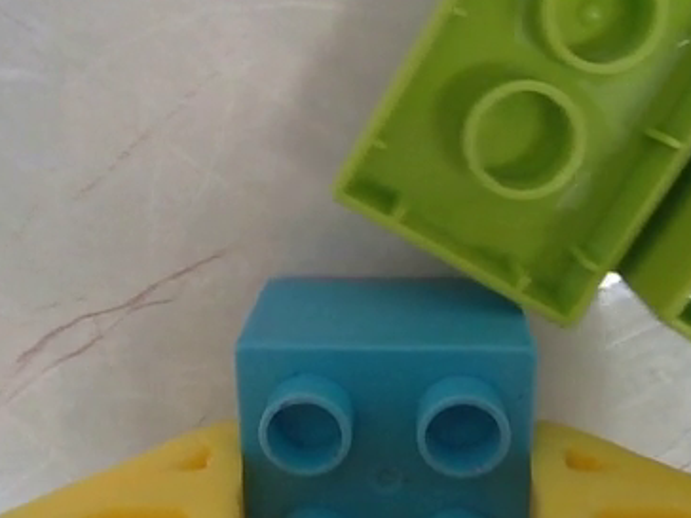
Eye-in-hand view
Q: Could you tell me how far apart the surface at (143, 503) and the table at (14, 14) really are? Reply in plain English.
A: The estimated distance from the table at (14, 14) to the surface at (143, 503) is 59 millimetres.
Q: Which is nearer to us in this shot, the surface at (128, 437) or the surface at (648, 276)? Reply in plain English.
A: Measured from the camera, the closer of the surface at (128, 437) and the surface at (648, 276) is the surface at (648, 276).
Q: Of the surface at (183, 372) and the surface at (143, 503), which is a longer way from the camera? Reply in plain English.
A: Ranking the surface at (183, 372) and the surface at (143, 503) by depth, the farther comes out as the surface at (183, 372).
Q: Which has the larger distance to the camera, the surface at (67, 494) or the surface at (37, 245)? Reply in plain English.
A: Of the surface at (67, 494) and the surface at (37, 245), the one with the larger depth is the surface at (37, 245).
